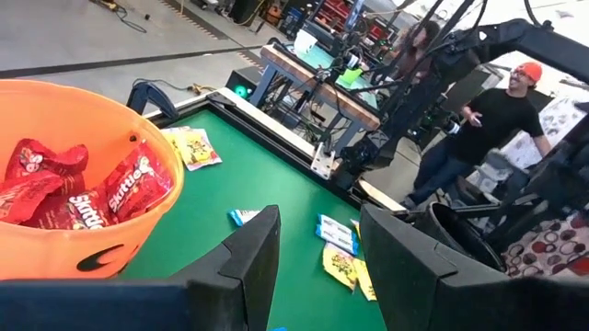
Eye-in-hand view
[request] What is the distance between the camera and the surface at <146, 197>?
Options: 0.05 m | 0.16 m | 0.09 m | 0.29 m
[reply] 0.29 m
[request] I need the actual distance from the surface at <285, 72> to the surface at <197, 62>, not the on-screen one.
Options: 6.41 m | 2.89 m | 1.94 m | 4.30 m
[reply] 1.94 m
[request] Is it the surface at <543, 249> or the surface at <285, 72> that's closer to the camera?
Options: the surface at <543, 249> | the surface at <285, 72>
[reply] the surface at <285, 72>
[request] In this picture, how far from the camera is the surface at <314, 169>?
Options: 0.45 m | 0.71 m
[reply] 0.71 m
[request] Based on this photo, what's the distance between the surface at <104, 42> and the surface at <146, 197>?
Options: 5.23 m | 2.91 m
[reply] 2.91 m
[request] What's the camera depth reading for the surface at <313, 304>?
Options: 0.70 m | 0.42 m
[reply] 0.42 m
[request] Is the surface at <104, 42> more distant from the camera than 6.1 m?
Options: Yes | No
[reply] No
[request] How far apart, point to point, are the surface at <543, 249> and the surface at <313, 304>?
Options: 1.86 m | 2.80 m | 0.82 m | 1.24 m
[reply] 2.80 m
